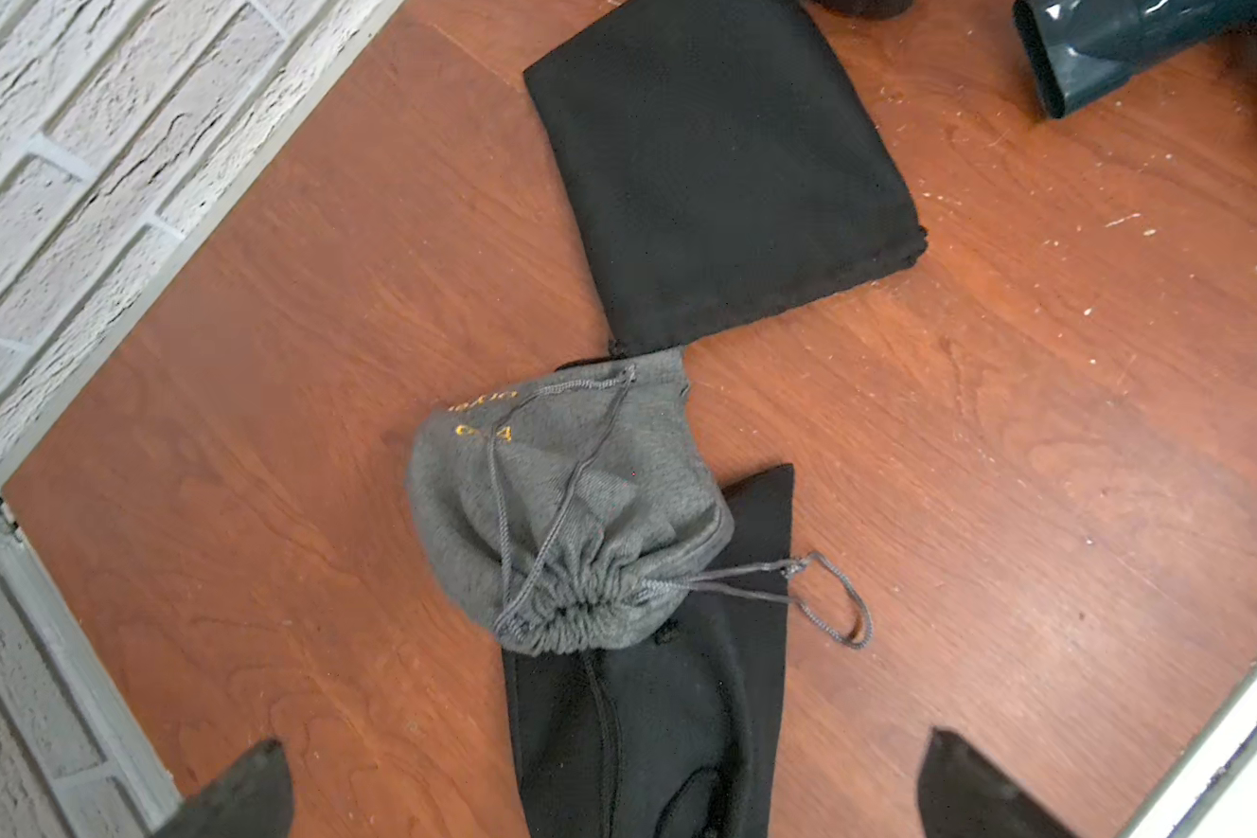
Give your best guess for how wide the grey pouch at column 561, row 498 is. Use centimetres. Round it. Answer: 14 centimetres
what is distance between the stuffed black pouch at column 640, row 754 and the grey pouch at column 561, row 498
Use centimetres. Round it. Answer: 13 centimetres
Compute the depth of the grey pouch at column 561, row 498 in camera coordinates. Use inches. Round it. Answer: 11 inches
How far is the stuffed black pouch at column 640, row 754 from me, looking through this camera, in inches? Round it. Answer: 12 inches
